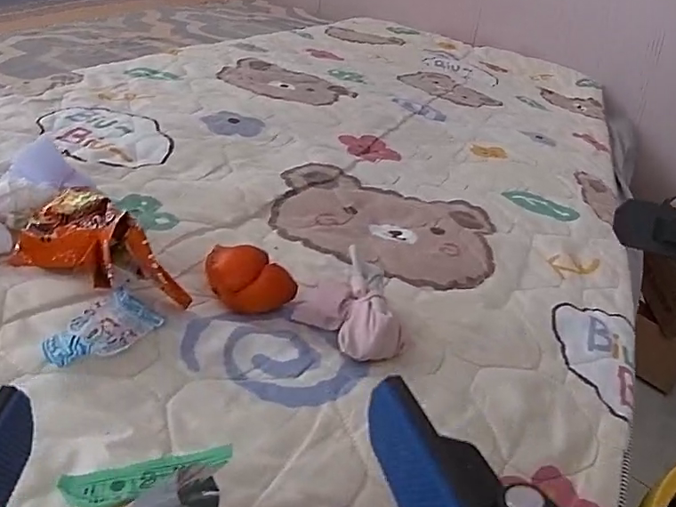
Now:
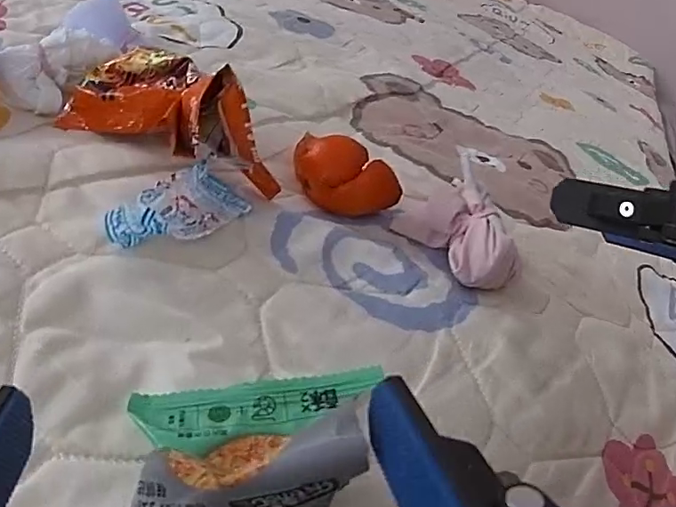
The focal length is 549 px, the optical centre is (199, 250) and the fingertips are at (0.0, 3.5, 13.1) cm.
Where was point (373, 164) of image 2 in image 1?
[270, 267]
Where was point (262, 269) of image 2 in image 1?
[171, 371]
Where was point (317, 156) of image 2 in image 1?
[223, 266]
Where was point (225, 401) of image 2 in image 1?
[122, 476]
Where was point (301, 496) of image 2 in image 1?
out of view
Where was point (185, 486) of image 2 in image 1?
out of view
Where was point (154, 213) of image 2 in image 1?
[80, 338]
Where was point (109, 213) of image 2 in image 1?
[46, 341]
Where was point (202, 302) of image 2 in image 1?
[119, 404]
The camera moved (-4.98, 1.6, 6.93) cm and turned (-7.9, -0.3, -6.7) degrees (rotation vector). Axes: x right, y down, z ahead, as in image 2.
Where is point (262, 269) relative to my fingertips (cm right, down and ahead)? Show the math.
In image 1: (171, 371)
Lens distortion: small
Corrected for the turn = (171, 371) rotated by (7.9, 0.3, 6.7) degrees = (165, 290)
Shift in x = 165 − 262 = -97 px
Pixels from centre = 165 − 199 = -34 px
Depth = (focal length × move right − pixels from centre × move ahead) ÷ shift = (549 × (-4.98) − (-34) × 6.93) ÷ (-97) = (-2734.02 − (-235.62)) ÷ (-97) = -2498.4 ÷ (-97) = 25.8 cm
Right of the camera = (x − centre x) × depth ÷ focal length = (262 − 199) × 25.8 ÷ 549 = 3.0 cm
Down from the camera = (y − centre y) × depth ÷ focal length = (269 − 250) × 25.8 ÷ 549 = 0.9 cm
From the fingertips = (right, down, depth) − fingertips = (3.0, 0.9, 25.8) − (0.0, 3.5, 13.1) = (3.0, -2.6, 12.7) cm
Would closing now pinch that exact spot? no
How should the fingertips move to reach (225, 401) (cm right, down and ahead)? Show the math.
In image 1: (122, 476)
Lens distortion: too large to triangulate
Depth ≈ 13.5 cm
Right of the camera = (x − centre x) × depth ÷ focal length = (225 − 199) × 13.5 ÷ 549 = 0.6 cm
Down from the camera = (y − centre y) × depth ÷ focal length = (401 − 250) × 13.5 ÷ 549 = 3.7 cm
From the fingertips = (right, down, depth) − fingertips = (0.6, 3.7, 13.5) − (0.0, 3.5, 13.1) = (0.6, 0.2, 0.4) cm
Would closing now pinch that exact spot? yes
